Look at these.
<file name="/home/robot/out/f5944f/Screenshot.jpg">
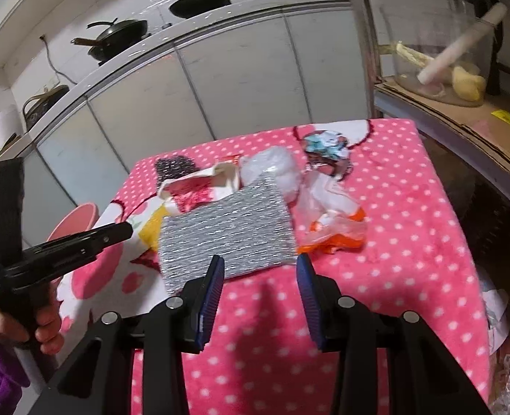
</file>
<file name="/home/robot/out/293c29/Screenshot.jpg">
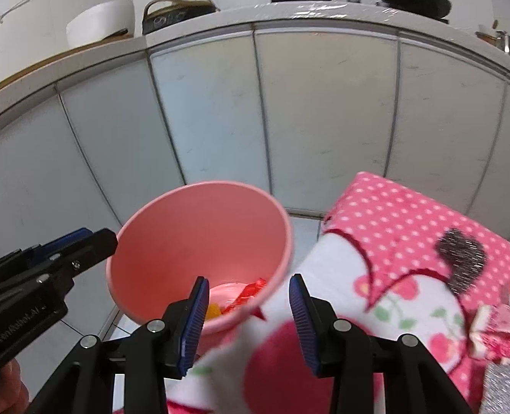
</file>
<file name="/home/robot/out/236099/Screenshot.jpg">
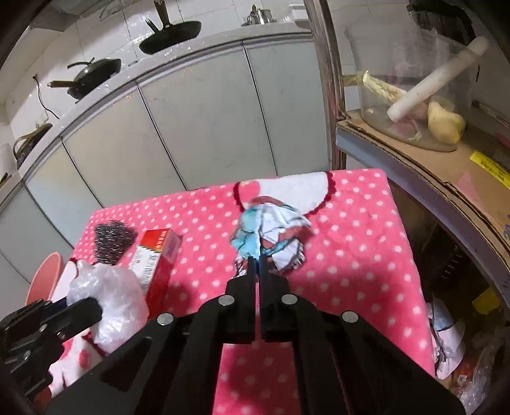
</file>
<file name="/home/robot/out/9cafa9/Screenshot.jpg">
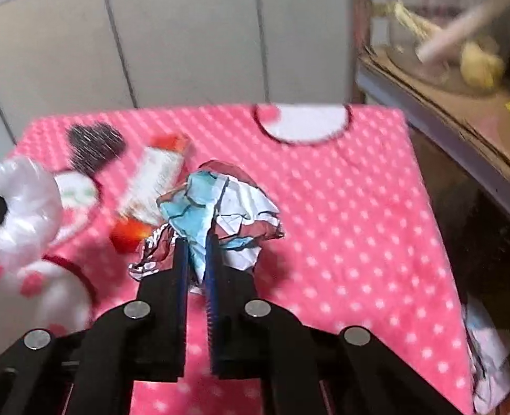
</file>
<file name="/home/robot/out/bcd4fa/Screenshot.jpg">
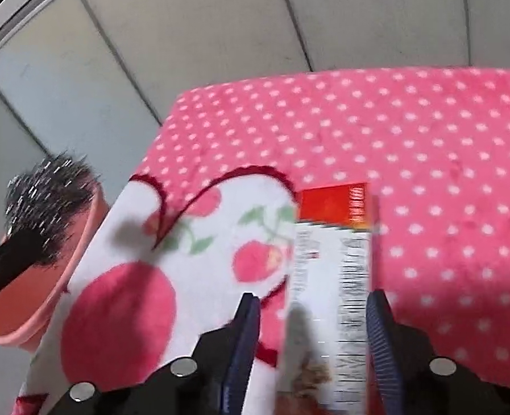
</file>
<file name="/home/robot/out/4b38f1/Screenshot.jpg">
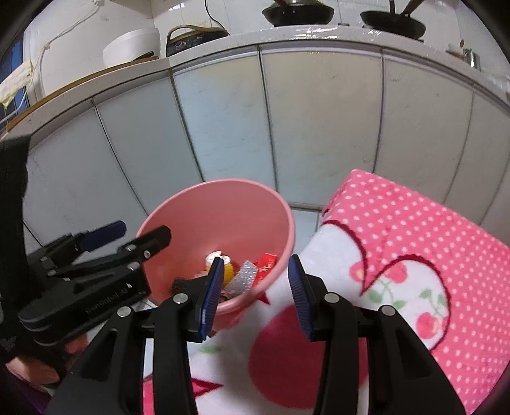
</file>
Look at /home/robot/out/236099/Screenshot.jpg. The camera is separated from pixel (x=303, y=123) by 77.3 cm.
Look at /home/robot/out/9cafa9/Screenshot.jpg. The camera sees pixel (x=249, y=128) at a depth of 35.6 cm.
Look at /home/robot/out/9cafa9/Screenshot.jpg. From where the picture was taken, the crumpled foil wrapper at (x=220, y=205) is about 14.0 cm away.
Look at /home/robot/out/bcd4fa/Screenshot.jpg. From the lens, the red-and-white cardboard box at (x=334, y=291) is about 15.1 cm away.
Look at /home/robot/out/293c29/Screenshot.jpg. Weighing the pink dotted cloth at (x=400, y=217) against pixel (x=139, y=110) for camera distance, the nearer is the pink dotted cloth at (x=400, y=217).
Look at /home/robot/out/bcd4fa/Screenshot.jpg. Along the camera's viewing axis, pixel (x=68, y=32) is 65.1 cm out.
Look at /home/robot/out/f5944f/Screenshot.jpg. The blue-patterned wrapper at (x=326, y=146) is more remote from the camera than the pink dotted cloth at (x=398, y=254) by 6.2 cm.
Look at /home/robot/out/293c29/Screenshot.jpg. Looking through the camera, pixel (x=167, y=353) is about 6.3 cm away.
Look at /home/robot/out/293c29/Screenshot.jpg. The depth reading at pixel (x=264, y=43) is 53.9 cm.
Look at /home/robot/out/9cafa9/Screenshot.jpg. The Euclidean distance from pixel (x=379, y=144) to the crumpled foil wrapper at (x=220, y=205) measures 24.9 cm.
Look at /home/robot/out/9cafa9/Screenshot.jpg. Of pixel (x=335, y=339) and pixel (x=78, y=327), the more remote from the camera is pixel (x=78, y=327).
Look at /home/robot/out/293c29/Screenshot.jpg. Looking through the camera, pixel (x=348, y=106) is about 58.9 cm away.
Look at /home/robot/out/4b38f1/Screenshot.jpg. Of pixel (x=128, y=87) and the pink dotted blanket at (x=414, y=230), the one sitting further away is pixel (x=128, y=87).
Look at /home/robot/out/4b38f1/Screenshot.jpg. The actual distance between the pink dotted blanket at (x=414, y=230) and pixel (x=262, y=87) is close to 61.0 cm.
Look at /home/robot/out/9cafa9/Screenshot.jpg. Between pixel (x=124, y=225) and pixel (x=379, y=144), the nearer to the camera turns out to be pixel (x=124, y=225).
